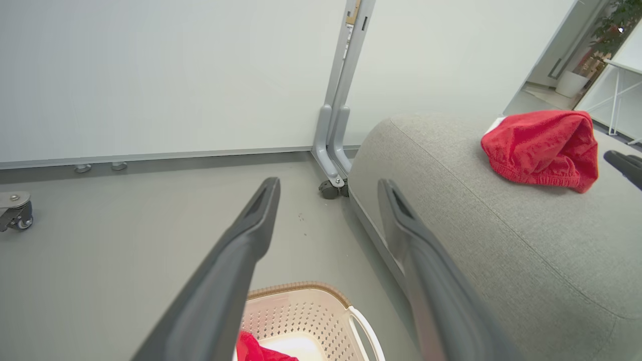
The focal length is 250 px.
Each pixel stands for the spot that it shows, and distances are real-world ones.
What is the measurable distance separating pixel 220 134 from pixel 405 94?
637 millimetres

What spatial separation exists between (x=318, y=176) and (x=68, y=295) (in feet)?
2.17

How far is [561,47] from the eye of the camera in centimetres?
348.4

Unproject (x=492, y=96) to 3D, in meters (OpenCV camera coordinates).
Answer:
(0.775, -0.344, 1.090)

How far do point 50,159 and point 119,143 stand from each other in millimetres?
158

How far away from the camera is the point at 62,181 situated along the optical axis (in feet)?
2.00

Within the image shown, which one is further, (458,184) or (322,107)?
(322,107)

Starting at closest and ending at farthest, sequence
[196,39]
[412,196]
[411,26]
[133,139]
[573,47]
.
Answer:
1. [412,196]
2. [196,39]
3. [133,139]
4. [411,26]
5. [573,47]

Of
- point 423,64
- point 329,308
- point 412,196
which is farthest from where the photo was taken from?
point 423,64

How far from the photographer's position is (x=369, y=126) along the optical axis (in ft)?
2.99

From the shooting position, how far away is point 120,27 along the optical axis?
47.1 centimetres

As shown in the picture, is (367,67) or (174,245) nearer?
(174,245)

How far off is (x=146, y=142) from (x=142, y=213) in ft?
0.61

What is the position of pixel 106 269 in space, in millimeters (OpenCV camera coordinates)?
(-435, 198, 479)

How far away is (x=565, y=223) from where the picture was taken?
33.6cm

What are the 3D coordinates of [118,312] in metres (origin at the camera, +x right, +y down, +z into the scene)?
(-0.372, 0.256, 0.431)

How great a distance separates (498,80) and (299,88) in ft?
2.95

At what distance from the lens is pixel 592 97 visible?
2.82 meters

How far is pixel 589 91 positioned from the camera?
9.299ft

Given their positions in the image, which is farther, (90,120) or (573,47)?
(573,47)

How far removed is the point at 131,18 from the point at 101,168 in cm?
43.4

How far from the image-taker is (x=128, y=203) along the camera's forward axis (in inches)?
23.97

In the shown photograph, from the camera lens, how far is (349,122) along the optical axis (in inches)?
33.94
